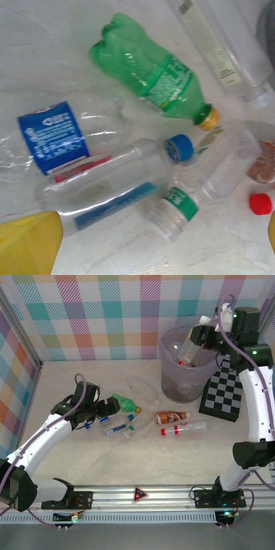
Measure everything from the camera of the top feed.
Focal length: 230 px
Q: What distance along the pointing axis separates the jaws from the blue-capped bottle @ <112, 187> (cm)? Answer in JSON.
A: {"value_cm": 9.6}
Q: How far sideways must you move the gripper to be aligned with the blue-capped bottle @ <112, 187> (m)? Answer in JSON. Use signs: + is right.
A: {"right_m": -0.047}
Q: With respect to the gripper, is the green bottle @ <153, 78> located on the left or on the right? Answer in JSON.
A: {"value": "left"}
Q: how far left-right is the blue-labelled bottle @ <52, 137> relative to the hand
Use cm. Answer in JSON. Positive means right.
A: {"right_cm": -8.8}
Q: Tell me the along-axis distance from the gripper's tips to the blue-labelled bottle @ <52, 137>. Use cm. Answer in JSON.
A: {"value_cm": 9.2}
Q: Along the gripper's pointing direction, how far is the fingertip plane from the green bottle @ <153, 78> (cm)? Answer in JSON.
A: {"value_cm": 16.0}
